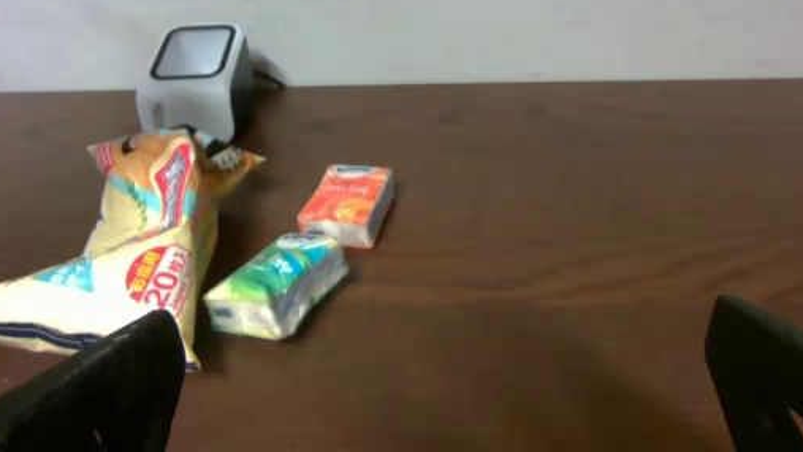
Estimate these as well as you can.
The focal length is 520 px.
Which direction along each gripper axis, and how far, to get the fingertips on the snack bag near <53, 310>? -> left: 19.4 centimeters / down: 10.3 centimeters / forward: 13.1 centimeters
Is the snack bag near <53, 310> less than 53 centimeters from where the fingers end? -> yes
